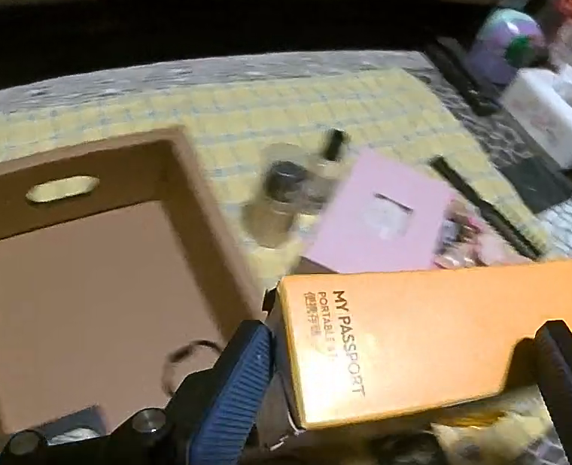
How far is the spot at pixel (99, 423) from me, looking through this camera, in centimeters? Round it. 29 centimeters
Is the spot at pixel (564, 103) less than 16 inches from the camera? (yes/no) no
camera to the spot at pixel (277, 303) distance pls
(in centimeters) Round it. 12 centimeters
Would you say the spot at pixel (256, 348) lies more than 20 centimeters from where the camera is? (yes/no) no
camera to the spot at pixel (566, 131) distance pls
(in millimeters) 599 millimeters
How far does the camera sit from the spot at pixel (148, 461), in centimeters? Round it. 7 centimeters
